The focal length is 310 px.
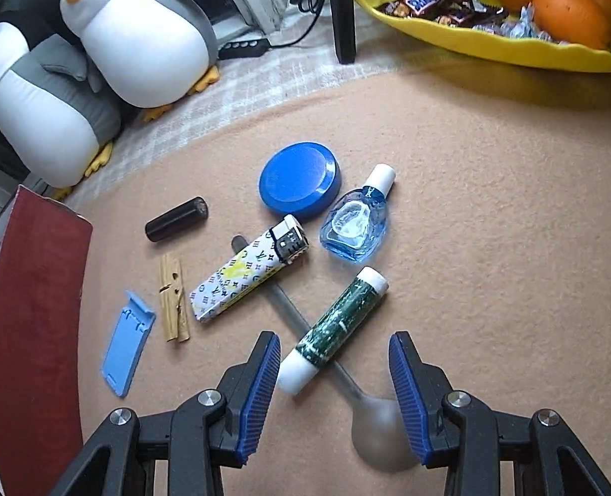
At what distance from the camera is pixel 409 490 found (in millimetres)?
111

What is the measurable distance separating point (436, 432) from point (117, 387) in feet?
0.754

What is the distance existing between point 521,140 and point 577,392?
0.491ft

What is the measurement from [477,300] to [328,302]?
0.077 meters

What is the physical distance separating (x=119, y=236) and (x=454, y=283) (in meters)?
0.274

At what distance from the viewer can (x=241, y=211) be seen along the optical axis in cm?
20.3

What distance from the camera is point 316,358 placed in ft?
0.438

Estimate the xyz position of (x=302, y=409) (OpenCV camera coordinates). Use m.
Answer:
(-0.003, 0.083, 0.145)

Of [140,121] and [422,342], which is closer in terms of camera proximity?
[422,342]

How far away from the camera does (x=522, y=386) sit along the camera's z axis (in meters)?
0.109

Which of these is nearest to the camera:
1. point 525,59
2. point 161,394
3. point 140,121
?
point 525,59

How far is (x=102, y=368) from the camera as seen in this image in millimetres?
203

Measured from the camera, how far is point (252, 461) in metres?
0.143

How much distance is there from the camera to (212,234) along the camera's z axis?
20.6cm

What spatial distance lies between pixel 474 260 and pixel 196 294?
0.520 feet

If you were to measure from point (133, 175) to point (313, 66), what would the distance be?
20.6cm

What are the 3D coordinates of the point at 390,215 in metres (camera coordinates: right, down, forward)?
(0.046, -0.018, 0.164)

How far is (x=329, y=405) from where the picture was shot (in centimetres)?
14.1

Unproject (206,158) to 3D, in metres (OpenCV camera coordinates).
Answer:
(-0.082, -0.073, 0.239)

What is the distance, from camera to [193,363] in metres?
0.178

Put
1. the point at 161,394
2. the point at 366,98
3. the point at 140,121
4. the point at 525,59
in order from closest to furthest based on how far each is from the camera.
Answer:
the point at 525,59, the point at 161,394, the point at 366,98, the point at 140,121

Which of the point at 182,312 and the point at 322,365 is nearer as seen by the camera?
the point at 322,365

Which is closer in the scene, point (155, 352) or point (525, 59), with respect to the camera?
point (525, 59)
